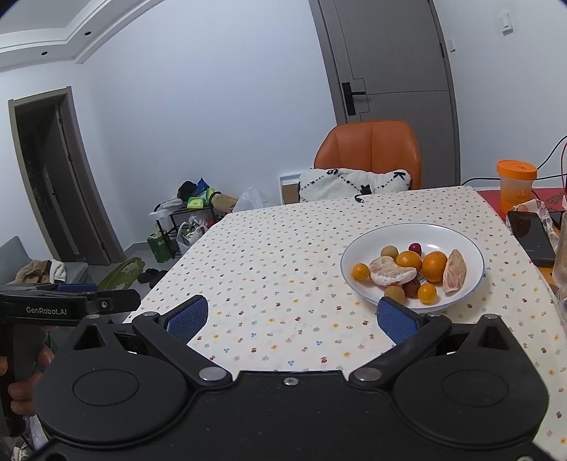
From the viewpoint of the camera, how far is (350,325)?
30.3 centimetres

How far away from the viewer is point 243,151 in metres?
1.91

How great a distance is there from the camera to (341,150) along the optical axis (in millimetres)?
1088

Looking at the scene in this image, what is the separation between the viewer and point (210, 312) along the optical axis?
0.38 m

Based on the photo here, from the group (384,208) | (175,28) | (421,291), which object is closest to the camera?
(421,291)

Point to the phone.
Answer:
[532,234]

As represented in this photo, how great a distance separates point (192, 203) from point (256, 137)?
697 mm

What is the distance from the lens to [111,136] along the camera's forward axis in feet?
6.68

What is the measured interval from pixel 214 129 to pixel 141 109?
0.79 meters

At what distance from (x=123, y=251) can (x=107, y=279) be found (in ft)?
1.32

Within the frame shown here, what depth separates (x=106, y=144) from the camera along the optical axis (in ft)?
6.84

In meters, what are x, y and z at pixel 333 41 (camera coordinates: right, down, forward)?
(0.275, -1.273, 1.402)

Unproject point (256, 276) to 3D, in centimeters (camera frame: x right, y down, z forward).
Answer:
(-6.0, 7.2, 44.3)

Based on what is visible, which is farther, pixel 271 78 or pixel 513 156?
pixel 271 78

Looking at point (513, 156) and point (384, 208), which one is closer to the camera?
point (384, 208)

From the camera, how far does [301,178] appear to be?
1105 mm

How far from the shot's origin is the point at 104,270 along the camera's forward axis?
93.67 inches

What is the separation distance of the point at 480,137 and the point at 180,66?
217.0 centimetres
